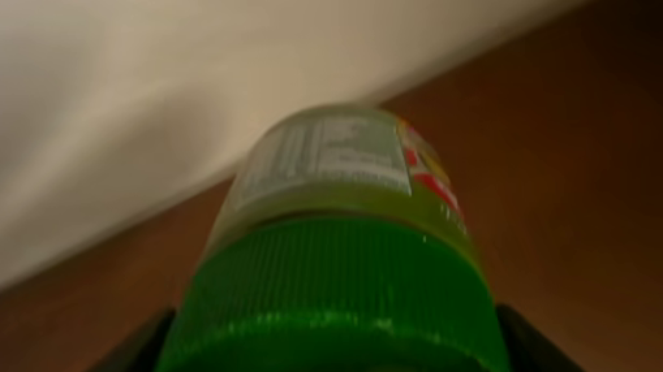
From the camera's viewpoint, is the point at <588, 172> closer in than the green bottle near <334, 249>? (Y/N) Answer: N
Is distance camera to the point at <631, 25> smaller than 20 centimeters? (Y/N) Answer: N
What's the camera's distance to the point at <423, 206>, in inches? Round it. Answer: 3 inches
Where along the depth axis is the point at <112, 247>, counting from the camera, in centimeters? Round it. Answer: 32 centimeters
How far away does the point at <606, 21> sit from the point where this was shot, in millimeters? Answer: 401 millimeters
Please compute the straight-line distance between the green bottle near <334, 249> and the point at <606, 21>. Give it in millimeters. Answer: 456 millimeters
